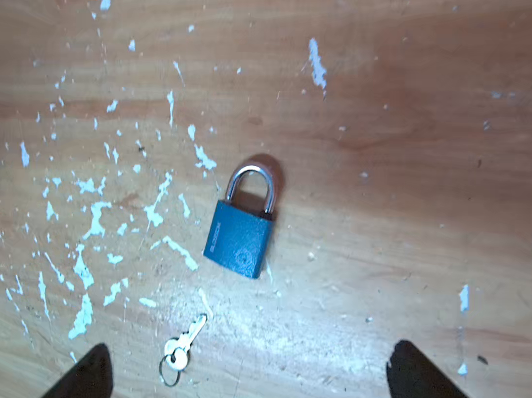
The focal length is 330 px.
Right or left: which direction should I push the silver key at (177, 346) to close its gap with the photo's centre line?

Right

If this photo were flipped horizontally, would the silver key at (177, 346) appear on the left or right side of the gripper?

Right

